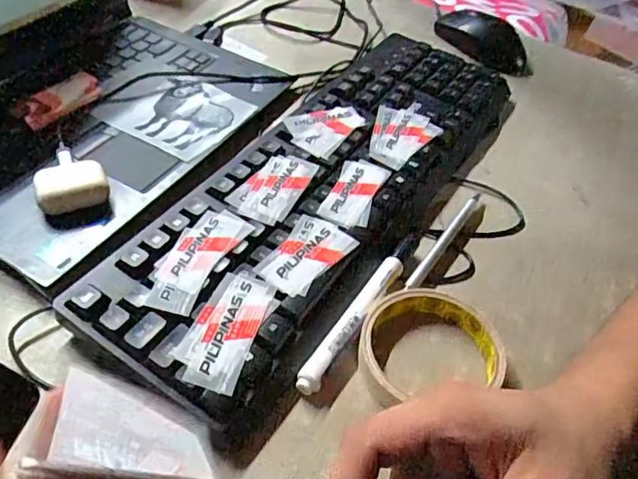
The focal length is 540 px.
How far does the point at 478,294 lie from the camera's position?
1.242ft

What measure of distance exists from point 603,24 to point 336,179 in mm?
1875

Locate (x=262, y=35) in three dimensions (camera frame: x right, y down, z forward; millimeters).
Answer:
(-64, -232, 609)

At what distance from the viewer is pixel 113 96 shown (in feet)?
1.627

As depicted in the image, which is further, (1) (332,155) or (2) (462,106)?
(2) (462,106)

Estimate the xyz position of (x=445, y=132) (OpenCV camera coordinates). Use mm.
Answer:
(111, -94, 472)

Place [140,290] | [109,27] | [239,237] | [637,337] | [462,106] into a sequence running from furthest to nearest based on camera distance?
[109,27], [462,106], [239,237], [140,290], [637,337]

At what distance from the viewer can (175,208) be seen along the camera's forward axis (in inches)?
14.65

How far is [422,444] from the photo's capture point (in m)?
0.204

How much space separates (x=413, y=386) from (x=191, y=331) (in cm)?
13.9

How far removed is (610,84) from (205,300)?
0.550m

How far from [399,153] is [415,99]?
8.4 cm

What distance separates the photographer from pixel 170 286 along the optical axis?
0.329m

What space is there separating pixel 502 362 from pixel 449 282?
0.253 ft

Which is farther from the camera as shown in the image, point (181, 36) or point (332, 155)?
point (181, 36)

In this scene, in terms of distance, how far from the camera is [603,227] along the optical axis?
0.448 m

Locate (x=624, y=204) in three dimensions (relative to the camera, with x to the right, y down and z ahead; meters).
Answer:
(0.265, -0.030, 0.472)

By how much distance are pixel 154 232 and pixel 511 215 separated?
11.06 inches

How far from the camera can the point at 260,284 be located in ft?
1.107

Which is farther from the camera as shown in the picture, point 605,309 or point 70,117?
point 70,117

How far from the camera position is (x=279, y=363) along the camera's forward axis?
12.33 inches

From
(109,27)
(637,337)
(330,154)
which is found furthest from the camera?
(109,27)

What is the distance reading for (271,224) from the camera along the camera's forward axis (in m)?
0.373
